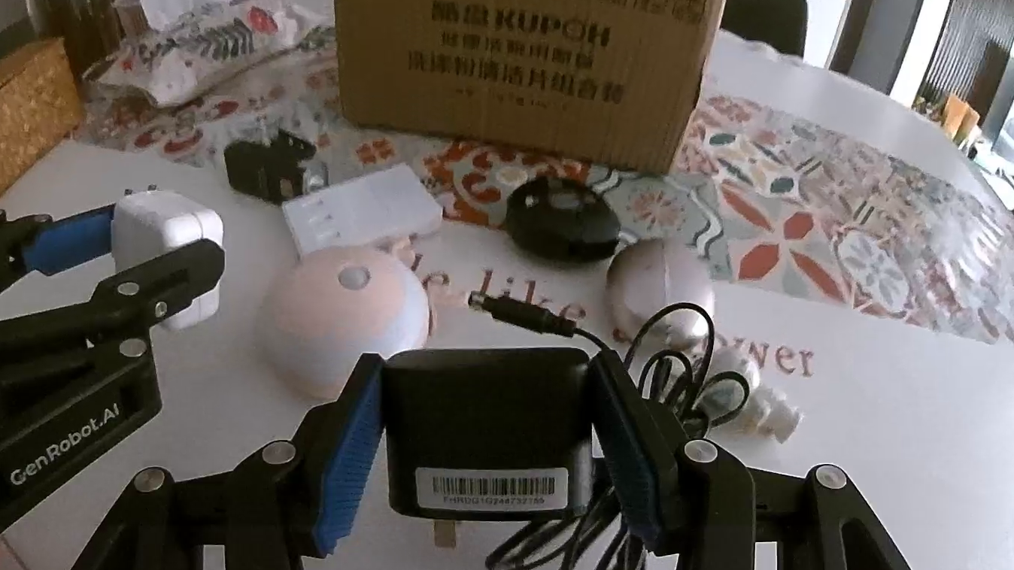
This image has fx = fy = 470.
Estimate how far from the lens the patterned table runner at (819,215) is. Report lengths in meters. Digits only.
0.288
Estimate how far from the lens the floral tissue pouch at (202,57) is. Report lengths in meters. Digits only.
0.335
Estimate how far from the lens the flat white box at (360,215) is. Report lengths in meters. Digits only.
0.228
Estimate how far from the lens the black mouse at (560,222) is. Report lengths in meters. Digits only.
0.221
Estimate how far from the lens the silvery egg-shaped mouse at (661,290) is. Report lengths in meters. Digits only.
0.189
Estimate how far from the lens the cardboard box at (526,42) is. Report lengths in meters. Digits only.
0.246
